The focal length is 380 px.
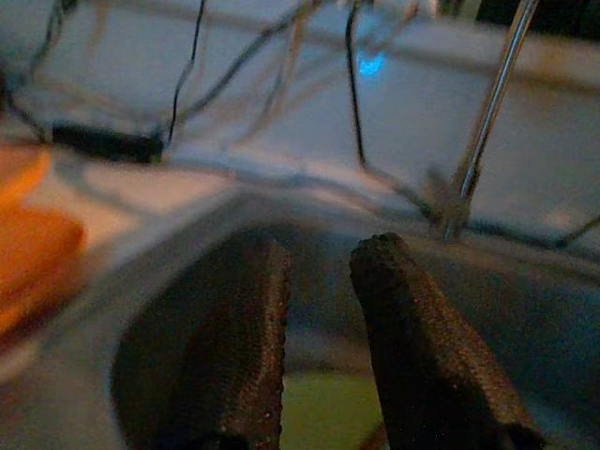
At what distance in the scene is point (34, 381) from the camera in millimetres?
153

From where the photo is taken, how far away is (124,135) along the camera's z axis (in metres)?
0.515

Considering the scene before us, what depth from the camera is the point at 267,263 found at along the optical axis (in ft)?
0.279

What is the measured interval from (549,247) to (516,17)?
28.5 cm

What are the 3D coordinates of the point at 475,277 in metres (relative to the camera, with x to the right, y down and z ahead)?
(0.199, 0.064, 0.422)

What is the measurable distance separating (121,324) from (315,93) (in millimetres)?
392

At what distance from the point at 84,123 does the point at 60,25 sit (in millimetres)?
136

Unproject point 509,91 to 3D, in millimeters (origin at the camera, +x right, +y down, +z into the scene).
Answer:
(251, -155, 444)

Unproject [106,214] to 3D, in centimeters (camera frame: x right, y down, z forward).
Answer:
(-17.5, -0.6, 33.6)

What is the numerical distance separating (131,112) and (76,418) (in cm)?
49.8

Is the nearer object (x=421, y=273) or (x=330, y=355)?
(x=421, y=273)

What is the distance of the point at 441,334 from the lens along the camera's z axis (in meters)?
0.065

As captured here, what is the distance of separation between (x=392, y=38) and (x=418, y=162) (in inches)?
6.19

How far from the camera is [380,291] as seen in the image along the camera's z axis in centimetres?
8.1

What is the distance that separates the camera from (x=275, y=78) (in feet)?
1.626

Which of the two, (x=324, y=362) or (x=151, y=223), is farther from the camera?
(x=324, y=362)

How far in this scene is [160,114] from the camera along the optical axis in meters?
0.540

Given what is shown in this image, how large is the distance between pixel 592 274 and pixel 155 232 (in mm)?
482

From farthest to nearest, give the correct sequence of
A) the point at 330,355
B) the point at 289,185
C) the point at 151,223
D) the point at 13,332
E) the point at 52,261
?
the point at 289,185, the point at 330,355, the point at 151,223, the point at 52,261, the point at 13,332

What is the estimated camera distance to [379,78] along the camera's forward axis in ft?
1.546

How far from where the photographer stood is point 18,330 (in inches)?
6.82

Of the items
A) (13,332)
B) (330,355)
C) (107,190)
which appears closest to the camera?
(13,332)

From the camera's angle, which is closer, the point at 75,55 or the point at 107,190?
the point at 107,190
